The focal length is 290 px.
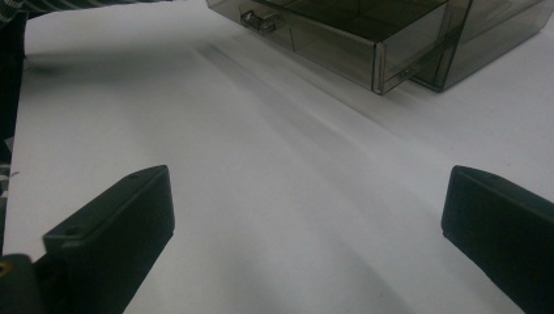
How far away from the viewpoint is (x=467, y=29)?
0.563 ft

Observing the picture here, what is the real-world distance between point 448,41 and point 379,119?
63mm

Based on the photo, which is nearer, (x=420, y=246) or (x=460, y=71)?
(x=420, y=246)

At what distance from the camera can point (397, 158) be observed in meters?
0.166

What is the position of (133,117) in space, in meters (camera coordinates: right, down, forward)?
(-0.115, -0.032, 0.228)

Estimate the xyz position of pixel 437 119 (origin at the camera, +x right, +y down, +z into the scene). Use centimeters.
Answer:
(10.5, -2.4, 18.5)

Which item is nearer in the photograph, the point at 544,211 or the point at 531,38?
the point at 544,211

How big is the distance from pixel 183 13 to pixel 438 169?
37.6cm

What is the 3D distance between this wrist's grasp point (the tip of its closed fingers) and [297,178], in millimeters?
54

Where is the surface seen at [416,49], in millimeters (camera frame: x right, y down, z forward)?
(79, -61, 160)

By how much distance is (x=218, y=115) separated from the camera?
0.217 metres

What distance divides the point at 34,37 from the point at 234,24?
287mm

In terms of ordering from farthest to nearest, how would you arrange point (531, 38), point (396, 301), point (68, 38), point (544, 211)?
point (68, 38) → point (531, 38) → point (396, 301) → point (544, 211)

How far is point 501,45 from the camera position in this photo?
211 millimetres

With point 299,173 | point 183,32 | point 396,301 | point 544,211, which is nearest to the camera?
point 544,211

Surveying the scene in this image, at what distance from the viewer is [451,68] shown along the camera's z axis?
0.189 meters

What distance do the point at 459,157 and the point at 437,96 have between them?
0.060 metres

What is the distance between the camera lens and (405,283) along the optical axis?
11.9 cm

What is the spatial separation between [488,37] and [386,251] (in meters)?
0.169

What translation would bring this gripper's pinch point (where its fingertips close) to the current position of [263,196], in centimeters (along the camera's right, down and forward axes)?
(-1.6, 1.6, 4.7)

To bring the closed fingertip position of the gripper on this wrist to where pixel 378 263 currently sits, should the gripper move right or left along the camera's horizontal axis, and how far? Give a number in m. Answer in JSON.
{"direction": "right", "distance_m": 0.037}

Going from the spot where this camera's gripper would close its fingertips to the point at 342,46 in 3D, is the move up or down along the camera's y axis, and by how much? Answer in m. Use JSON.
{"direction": "up", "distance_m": 0.068}

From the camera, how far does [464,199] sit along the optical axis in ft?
0.264

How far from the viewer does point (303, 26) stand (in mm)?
177

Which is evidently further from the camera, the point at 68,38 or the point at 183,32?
the point at 68,38

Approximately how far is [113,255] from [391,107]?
0.622 ft

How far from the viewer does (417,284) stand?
0.118 m
